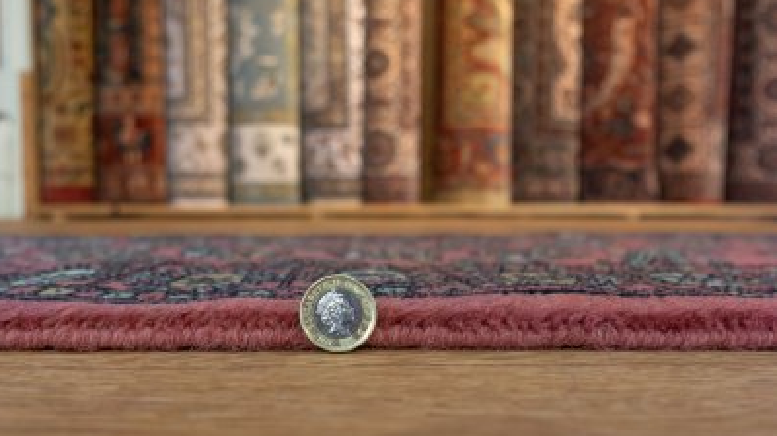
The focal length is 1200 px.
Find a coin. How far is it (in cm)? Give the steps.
Location: (337, 314)
Opposite edges: (332, 275), (343, 351)
Size in the image = √((343 − 332)² + (351 − 275)²) = 77 px
Actual size ≈ 2.3 cm
Distance = focal length × actual size ÷ size in the image = 1200 × 2.3 ÷ 77 = 35.8 cm
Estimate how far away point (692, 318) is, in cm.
37.1
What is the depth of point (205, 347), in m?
0.36
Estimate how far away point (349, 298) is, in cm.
36.7
